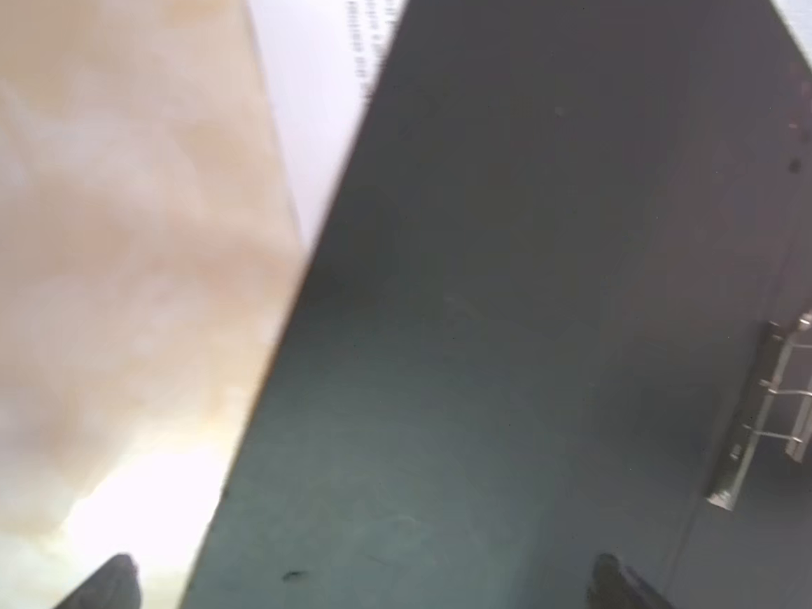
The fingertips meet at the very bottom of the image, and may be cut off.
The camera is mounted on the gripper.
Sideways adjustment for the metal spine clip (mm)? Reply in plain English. 237 mm right or so.
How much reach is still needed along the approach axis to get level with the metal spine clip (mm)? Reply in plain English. The metal spine clip: 163 mm.
